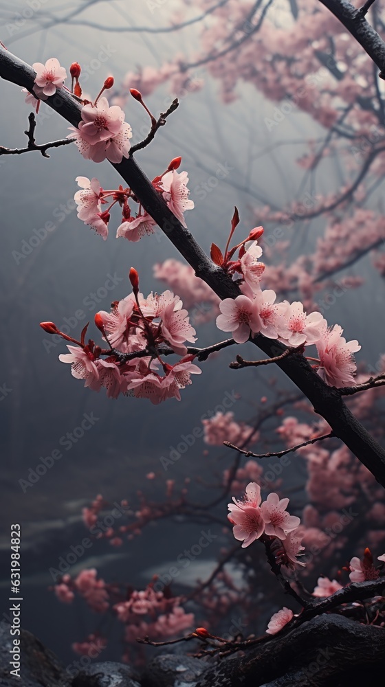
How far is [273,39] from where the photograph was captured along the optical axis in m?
2.46

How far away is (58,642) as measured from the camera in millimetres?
1998

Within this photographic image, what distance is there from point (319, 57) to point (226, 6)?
503mm

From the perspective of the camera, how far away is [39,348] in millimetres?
2299

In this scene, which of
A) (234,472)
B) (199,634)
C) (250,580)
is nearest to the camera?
(199,634)

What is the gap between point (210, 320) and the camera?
253cm

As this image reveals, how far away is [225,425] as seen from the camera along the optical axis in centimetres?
219

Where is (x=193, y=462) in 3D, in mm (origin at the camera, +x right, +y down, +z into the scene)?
(5, 553, 2381)

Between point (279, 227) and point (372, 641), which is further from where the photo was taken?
point (279, 227)

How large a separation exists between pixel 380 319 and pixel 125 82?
1808 mm

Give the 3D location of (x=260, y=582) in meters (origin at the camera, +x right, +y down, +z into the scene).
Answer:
(0.26, 0.91, 1.94)

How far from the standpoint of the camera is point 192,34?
102 inches

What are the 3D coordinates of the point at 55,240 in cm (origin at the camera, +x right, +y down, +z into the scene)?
(-65, -48, 242)

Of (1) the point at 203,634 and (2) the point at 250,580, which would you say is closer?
(1) the point at 203,634

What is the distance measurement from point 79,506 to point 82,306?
2.91ft

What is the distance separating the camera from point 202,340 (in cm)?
256

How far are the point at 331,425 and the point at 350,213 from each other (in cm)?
235

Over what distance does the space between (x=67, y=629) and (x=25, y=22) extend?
265 centimetres

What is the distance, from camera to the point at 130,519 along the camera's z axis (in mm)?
2211

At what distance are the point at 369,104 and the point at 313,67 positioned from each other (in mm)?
327

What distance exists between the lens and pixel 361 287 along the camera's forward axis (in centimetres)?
282

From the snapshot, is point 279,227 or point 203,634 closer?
point 203,634

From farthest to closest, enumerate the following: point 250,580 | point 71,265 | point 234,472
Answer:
1. point 71,265
2. point 250,580
3. point 234,472
